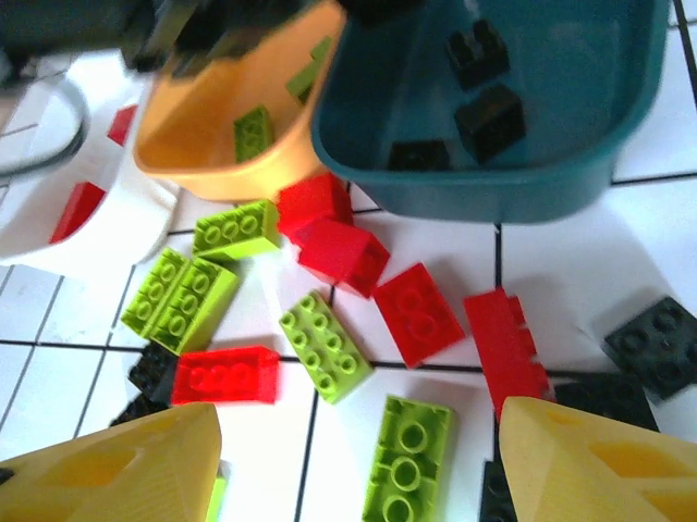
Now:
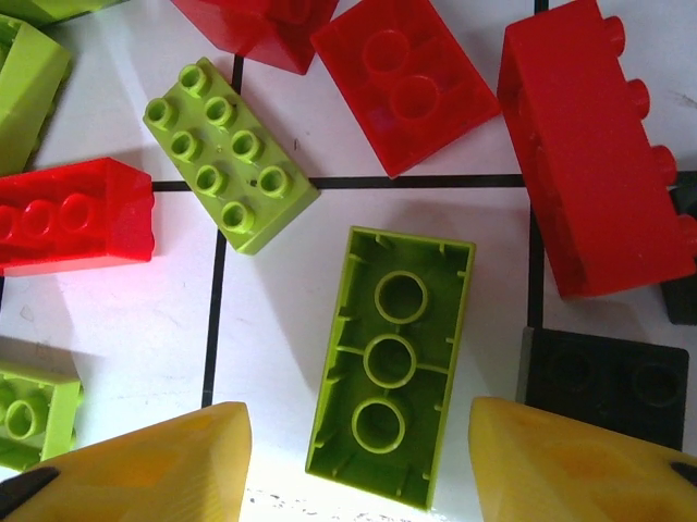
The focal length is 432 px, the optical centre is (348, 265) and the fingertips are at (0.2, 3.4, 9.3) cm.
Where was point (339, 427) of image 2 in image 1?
[376, 515]
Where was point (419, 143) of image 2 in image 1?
[426, 349]
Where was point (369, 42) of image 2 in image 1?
[400, 295]
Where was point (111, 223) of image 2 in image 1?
[259, 382]
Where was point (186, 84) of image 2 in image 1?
[303, 305]
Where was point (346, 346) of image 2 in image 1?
[383, 464]
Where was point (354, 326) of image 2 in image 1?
[387, 453]
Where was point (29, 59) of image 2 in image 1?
[222, 285]
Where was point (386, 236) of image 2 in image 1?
[405, 402]
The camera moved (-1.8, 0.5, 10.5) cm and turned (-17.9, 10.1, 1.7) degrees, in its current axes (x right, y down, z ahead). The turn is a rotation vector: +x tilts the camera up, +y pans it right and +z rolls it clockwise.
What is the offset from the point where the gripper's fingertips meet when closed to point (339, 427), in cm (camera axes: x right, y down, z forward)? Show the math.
In image 1: (376, 515)
Lens distortion: small
Corrected for the turn = (376, 515) rotated by (17.9, -10.1, -1.7) degrees = (305, 359)
Parallax in y = 359 − 427 = -68 px
Pixels from centre = 359 − 265 = 94 px
Depth = (focal length × move down − pixels from centre × move ahead) ÷ parallax = (432 × 0.5 − 94 × 10.5) ÷ (-68) = (216 − 987) ÷ (-68) = -771 ÷ (-68) = 11.3 cm
Right of the camera = (x − centre x) × depth ÷ focal length = (339 − 348) × 11.3 ÷ 432 = -0.2 cm
Down from the camera = (y − centre y) × depth ÷ focal length = (427 − 265) × 11.3 ÷ 432 = 4.2 cm
Offset = (right, down, depth) − fingertips = (-0.2, 4.2, 11.3) − (0.2, 3.4, 9.3) = (-0.4, 0.8, 2.0) cm
Between the fingers? maybe
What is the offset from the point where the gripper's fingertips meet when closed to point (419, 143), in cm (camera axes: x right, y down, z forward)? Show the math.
In image 1: (426, 349)
Lens distortion: small
Corrected for the turn = (426, 349) rotated by (17.9, -10.1, -1.7) degrees = (348, 211)
Parallax in x = 348 − 419 = -71 px
Pixels from centre = 348 − 348 = 0 px
Depth = (focal length × move right − pixels from centre × move ahead) ÷ parallax = (432 × (-1.8) − 0 × 10.5) ÷ (-71) = (-777.6 − 0) ÷ (-71) = -777.6 ÷ (-71) = 11.0 cm
Right of the camera = (x − centre x) × depth ÷ focal length = (419 − 348) × 11.0 ÷ 432 = 1.8 cm
Down from the camera = (y − centre y) × depth ÷ focal length = (143 − 265) × 11.0 ÷ 432 = -3.1 cm
Offset = (right, down, depth) − fingertips = (1.8, -3.1, 11.0) − (0.2, 3.4, 9.3) = (1.6, -6.5, 1.7) cm
Between the fingers? no
